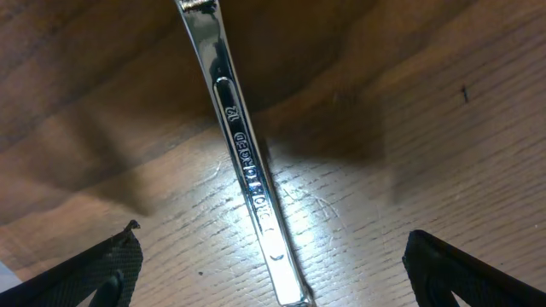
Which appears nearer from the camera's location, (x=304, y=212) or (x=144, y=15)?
(x=144, y=15)

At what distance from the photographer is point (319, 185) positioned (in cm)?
10.7

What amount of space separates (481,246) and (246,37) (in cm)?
13.1

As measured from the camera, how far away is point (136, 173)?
10.3 centimetres

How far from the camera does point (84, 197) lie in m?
0.11

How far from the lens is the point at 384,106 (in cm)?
9.6

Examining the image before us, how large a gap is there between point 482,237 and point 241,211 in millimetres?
104

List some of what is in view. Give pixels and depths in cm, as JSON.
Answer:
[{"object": "wrench shaft", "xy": [246, 170], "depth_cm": 9.9}]

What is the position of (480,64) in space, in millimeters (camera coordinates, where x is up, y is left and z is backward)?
(29, -70, -91)

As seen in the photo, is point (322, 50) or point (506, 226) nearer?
point (322, 50)

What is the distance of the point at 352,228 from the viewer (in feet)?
0.38

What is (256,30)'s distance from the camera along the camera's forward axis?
0.283 feet

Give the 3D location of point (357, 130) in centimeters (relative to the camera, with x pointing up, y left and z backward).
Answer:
(0.8, -3.1, -9.9)

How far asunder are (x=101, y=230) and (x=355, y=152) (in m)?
0.11

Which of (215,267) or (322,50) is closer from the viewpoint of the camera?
(322,50)

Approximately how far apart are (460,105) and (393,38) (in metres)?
0.04

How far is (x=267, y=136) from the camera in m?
0.10

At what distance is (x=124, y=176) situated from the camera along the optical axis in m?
0.10
